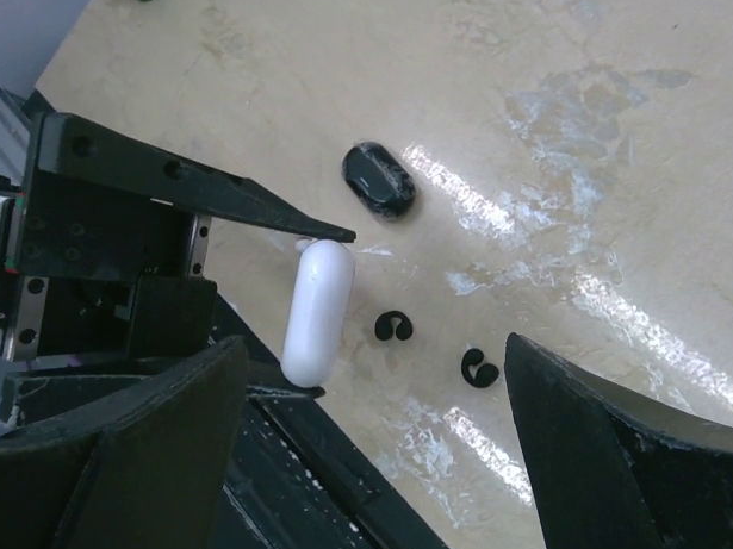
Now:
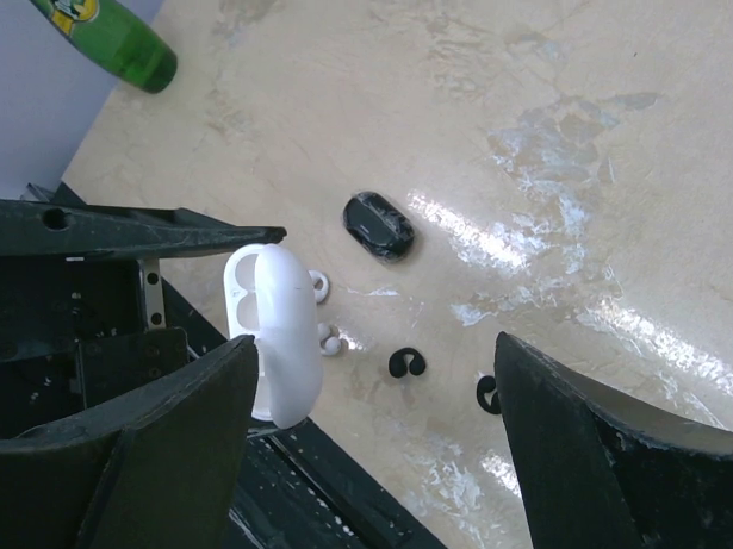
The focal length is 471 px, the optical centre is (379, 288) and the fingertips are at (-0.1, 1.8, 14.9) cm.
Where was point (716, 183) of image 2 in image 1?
out of view
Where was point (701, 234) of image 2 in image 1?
[712, 229]
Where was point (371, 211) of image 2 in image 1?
[373, 164]
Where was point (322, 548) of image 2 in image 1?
[289, 498]
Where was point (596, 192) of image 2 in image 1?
[611, 172]
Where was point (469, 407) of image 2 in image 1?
[451, 378]
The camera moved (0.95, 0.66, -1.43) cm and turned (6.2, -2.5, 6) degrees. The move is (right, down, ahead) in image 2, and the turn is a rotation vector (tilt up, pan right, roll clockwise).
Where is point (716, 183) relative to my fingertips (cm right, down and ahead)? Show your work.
In image 1: out of view, so can't triangulate
Estimated depth ≈ 29.1 cm
Right of the camera ≈ 21.2 cm
Down from the camera ≈ -6.6 cm
From the fingertips = (right, down, depth) − fingertips = (21.2, -6.6, 29.1) − (-0.1, 1.8, 14.9) = (21.3, -8.4, 14.2) cm
Between the fingers? no
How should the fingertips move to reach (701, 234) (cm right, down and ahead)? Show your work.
In image 1: (712, 229)
Lens distortion: small
Without the rotation = (712, 229) rotated by (-6.2, 2.5, -6) degrees = (734, 243)
Parallax in x = 734 − 701 = 33 px
Pixels from centre = 734 − 379 = 355 px
Depth = (focal length × move right − pixels from centre × move ahead) / parallax = (471 × 0.95 − 355 × (-1.43)) / 33 = (447.45 − (-507.65)) / 33 = 955.1 / 33 = 28.9 cm
Right of the camera ≈ 20.1 cm
Down from the camera ≈ -3.4 cm
From the fingertips = (right, down, depth) − fingertips = (20.1, -3.4, 28.9) − (-0.1, 1.8, 14.9) = (20.2, -5.2, 14.0) cm
Between the fingers? no
